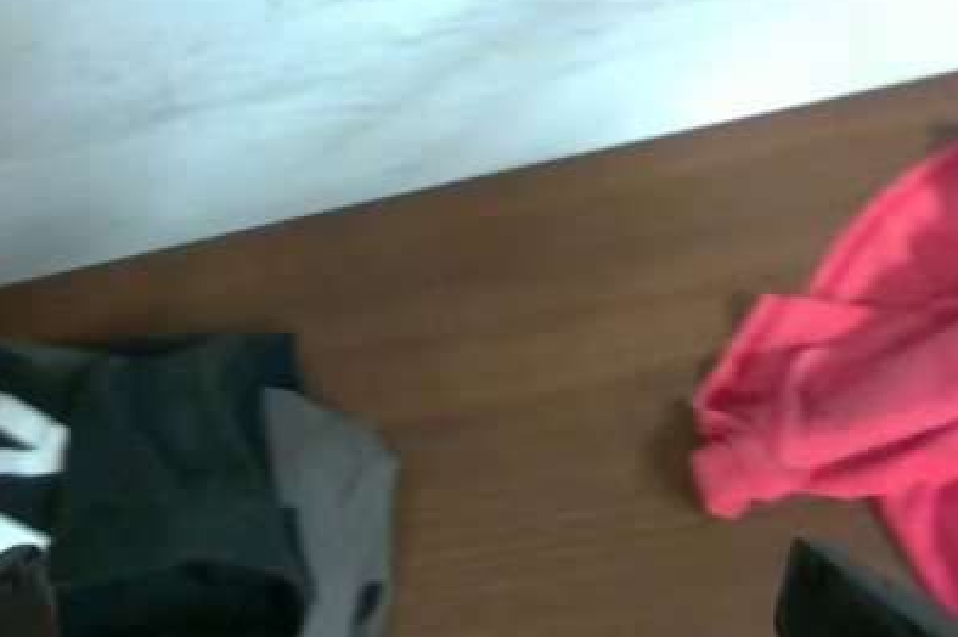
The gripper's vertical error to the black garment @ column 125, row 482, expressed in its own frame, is 14.5 centimetres down.
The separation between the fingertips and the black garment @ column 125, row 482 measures 27.8 centimetres.
